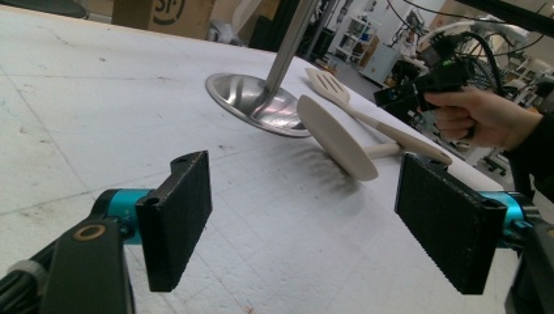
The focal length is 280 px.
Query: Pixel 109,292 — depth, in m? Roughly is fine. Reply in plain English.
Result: Relative to the camera, pixel 109,292 sits at a depth of 0.04 m.
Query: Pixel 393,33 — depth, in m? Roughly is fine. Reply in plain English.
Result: Relative to the camera, pixel 393,33 sits at a depth of 4.00 m.
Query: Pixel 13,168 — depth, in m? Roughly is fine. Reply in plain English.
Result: Relative to the camera, pixel 13,168 sits at a depth of 0.14 m.
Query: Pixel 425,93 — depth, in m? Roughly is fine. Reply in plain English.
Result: Relative to the camera, pixel 425,93 sits at a depth of 0.40 m.
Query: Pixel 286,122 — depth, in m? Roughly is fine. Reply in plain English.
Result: Relative to the camera, pixel 286,122 sits at a depth of 0.33 m.
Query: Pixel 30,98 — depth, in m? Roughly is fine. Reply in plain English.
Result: Relative to the camera, pixel 30,98 sits at a depth of 0.19 m.
